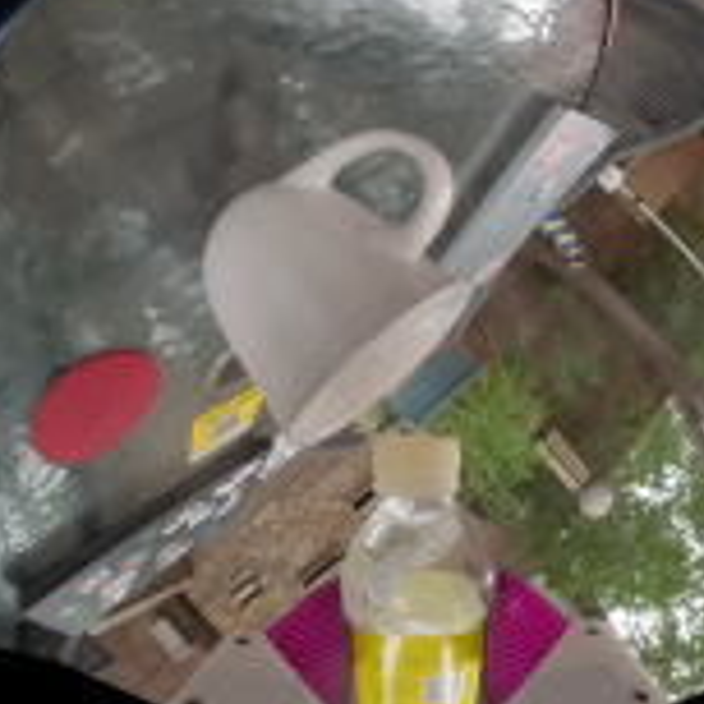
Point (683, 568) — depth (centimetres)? 210.1 cm
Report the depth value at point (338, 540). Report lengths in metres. 2.843 m
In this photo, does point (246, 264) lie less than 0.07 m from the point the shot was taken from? no
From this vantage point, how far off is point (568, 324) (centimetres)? 276.0 cm
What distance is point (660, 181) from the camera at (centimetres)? 259.3 cm
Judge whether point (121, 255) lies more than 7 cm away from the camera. yes
